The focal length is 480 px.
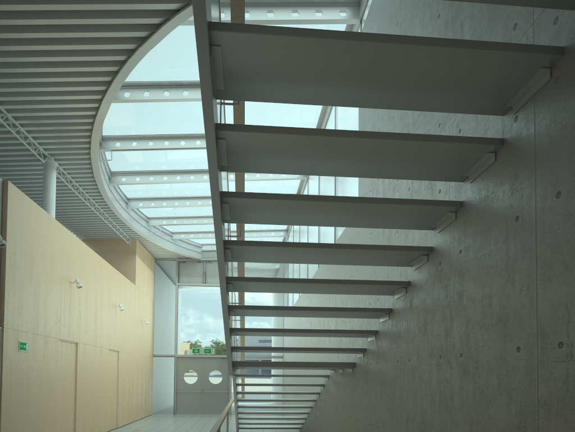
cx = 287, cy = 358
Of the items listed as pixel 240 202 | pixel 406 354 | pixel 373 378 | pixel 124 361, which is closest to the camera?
pixel 240 202

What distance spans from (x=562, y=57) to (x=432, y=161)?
77cm

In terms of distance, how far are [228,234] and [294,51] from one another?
104 inches

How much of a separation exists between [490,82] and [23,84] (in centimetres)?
657

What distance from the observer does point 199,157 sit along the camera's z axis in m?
10.1

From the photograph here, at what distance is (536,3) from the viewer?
6.42 feet

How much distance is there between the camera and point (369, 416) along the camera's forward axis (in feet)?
17.1

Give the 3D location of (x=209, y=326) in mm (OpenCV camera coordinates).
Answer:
(-2875, -1191, 17507)

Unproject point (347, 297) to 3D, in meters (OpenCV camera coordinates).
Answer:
(0.81, -0.83, 6.43)

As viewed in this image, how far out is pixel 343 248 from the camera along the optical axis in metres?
3.43

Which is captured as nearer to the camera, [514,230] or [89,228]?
[514,230]

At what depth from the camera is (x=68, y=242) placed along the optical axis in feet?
29.4

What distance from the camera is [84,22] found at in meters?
5.29

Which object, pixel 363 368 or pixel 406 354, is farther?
pixel 363 368

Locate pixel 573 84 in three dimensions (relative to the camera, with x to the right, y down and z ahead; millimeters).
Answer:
(1193, -1147, 1993)

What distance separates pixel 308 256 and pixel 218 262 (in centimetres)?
69

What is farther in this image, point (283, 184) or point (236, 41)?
point (283, 184)

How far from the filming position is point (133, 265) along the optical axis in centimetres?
1443

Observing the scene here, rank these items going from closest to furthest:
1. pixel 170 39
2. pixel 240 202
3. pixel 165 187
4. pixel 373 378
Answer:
pixel 240 202 → pixel 373 378 → pixel 170 39 → pixel 165 187

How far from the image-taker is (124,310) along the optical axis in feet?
43.0

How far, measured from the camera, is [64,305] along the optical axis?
28.8 ft

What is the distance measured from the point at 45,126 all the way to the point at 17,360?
12.1 ft

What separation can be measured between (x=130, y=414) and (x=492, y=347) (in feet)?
42.0
